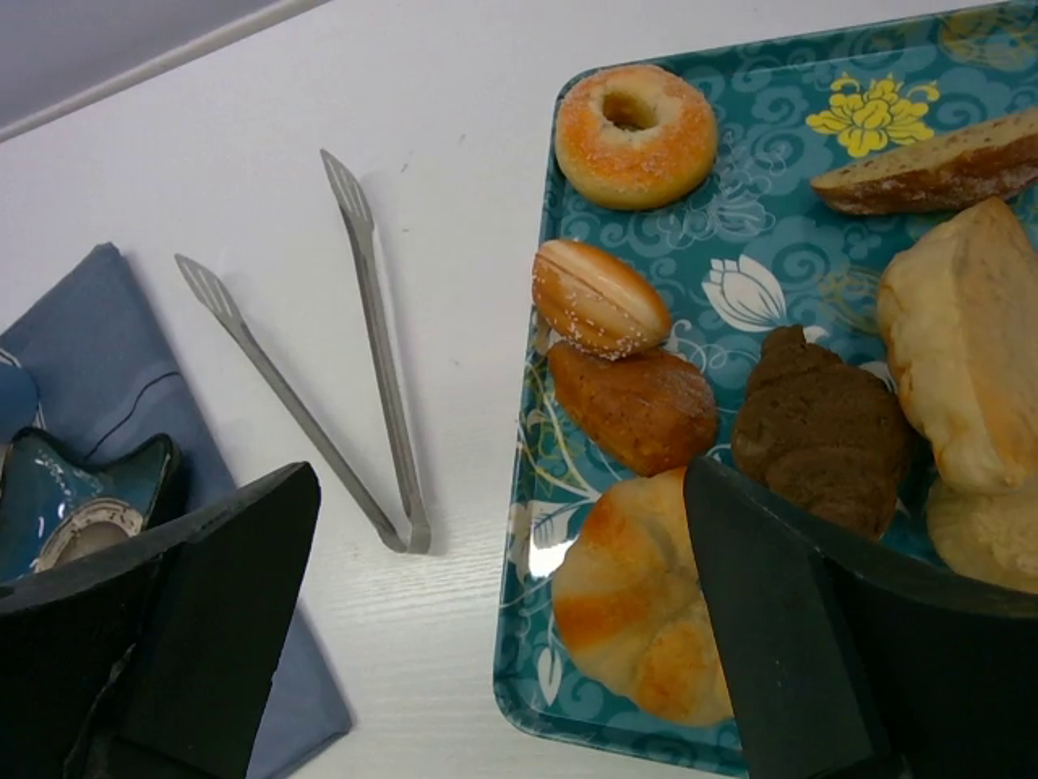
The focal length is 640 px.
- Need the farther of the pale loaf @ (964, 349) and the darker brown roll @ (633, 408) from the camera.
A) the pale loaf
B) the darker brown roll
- B
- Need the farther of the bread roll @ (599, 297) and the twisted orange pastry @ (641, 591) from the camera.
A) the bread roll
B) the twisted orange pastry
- A
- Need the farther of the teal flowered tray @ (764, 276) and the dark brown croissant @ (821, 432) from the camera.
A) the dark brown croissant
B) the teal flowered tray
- B
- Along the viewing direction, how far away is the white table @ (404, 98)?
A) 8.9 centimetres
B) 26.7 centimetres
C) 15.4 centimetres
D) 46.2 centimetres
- D
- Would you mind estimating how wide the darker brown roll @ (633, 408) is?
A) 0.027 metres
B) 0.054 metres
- B
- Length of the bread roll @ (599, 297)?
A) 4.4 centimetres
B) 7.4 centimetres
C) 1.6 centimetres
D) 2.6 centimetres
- B
